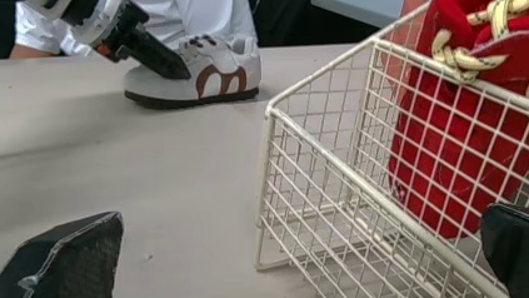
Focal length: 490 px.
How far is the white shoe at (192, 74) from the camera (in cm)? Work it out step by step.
Physical size ≈ 7.0 cm
Edge pixels: (188, 40), (196, 106)
Size in the image = √((196 − 188)² + (106 − 40)²) = 66 px
Distance from the camera = focal length × physical size ÷ size in the image = 490 × 7.0 ÷ 66 = 52.0 cm
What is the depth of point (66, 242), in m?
0.076
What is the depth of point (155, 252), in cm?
30.0
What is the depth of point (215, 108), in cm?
51.5
